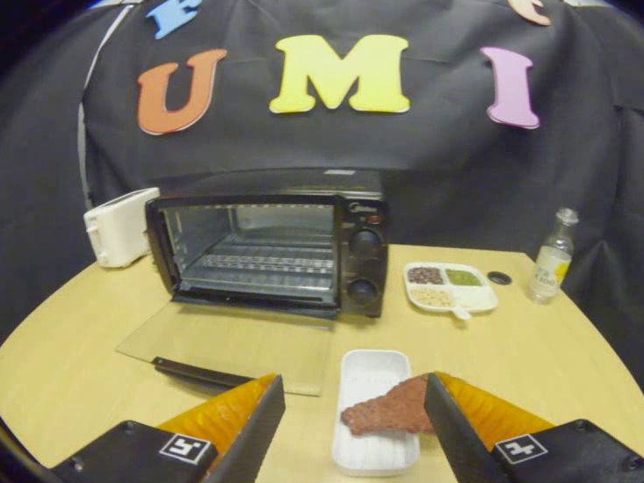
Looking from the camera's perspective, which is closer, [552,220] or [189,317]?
[189,317]

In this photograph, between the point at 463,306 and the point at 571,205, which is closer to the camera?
the point at 463,306

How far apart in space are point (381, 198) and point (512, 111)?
0.62 meters

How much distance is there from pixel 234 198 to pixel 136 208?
1.387 ft

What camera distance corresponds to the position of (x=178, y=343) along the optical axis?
34.1cm

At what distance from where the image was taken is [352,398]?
0.799ft

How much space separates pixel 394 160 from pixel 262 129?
1.163 feet

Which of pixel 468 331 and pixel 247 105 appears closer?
pixel 468 331

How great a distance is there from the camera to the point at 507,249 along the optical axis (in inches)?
28.25

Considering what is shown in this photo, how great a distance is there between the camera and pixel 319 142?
68.3 centimetres

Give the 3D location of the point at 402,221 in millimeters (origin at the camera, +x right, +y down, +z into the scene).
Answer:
(211, -62, 725)

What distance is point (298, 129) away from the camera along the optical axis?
0.68 meters

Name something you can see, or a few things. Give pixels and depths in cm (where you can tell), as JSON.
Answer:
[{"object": "clear bottle", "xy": [553, 258]}, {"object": "white rectangular tray", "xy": [370, 452], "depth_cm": 17.3}, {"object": "small dark cap", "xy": [498, 279], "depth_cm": 47.8}, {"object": "white toaster", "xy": [121, 227], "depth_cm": 53.0}, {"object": "black toaster oven", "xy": [279, 247], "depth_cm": 54.9}, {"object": "divided white dish", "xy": [449, 286], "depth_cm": 44.2}]

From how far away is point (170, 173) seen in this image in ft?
2.40

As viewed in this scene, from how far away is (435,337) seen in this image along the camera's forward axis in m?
0.34

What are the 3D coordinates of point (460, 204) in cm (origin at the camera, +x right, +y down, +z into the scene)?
(36.8, -12.4, 69.2)

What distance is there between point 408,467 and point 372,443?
5.3 cm

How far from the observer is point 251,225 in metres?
0.60
